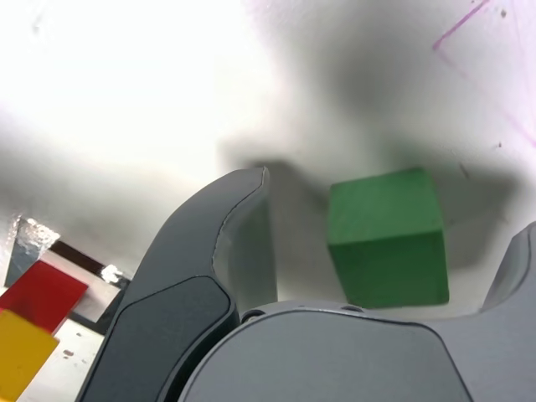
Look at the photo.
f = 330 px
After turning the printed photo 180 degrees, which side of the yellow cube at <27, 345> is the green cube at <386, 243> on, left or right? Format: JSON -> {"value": "left"}
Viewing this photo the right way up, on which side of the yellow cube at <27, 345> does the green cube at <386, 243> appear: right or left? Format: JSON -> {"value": "right"}
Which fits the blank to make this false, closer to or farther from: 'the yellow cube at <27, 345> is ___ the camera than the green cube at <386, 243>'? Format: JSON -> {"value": "closer to"}
